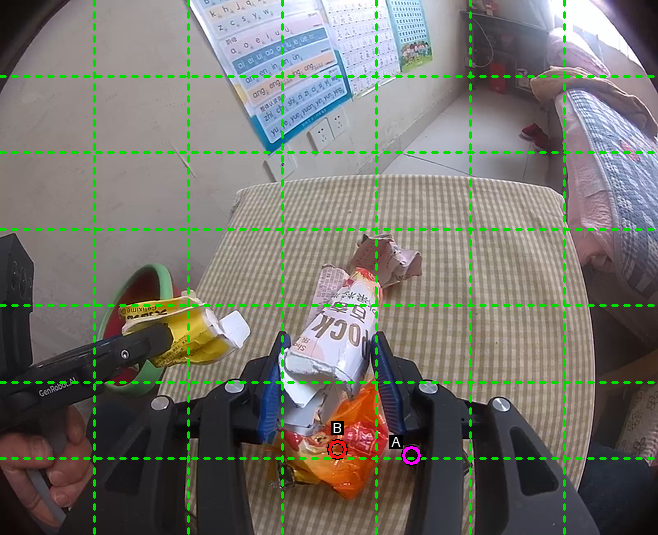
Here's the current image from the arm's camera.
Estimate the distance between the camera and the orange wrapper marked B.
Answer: 168 millimeters
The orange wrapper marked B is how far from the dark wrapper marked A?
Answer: 59 millimeters
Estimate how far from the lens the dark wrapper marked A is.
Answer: 147 millimeters
